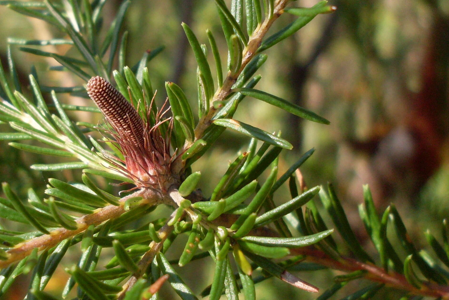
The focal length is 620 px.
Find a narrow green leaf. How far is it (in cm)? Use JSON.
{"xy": [252, 132], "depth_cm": 11.6}
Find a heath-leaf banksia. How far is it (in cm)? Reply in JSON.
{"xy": [136, 138], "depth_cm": 12.4}
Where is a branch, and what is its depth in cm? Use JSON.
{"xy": [119, 297], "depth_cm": 11.2}
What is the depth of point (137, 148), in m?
0.13
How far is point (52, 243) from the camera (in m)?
0.12
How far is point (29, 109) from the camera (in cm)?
13.7
